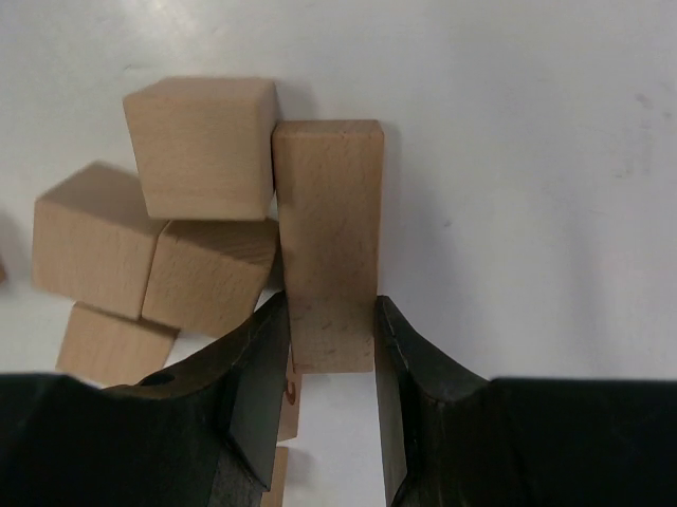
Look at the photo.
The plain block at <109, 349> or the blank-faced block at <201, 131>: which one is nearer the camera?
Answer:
Should be the blank-faced block.
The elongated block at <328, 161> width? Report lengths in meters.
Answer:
About 0.028 m.
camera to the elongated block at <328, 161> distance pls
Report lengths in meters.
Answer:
I'd say 0.110 m.
